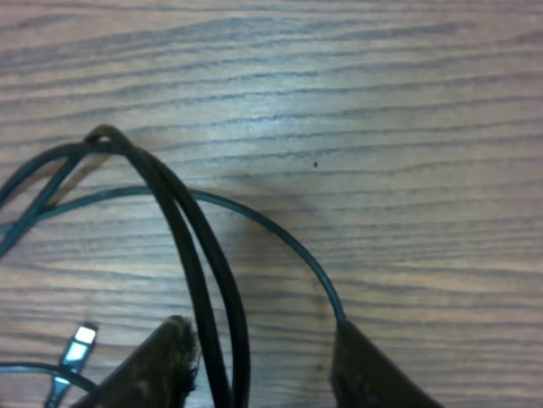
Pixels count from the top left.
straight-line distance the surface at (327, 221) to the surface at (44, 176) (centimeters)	13.9
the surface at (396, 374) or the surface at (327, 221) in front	surface at (396, 374)
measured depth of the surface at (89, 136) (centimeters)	17.1
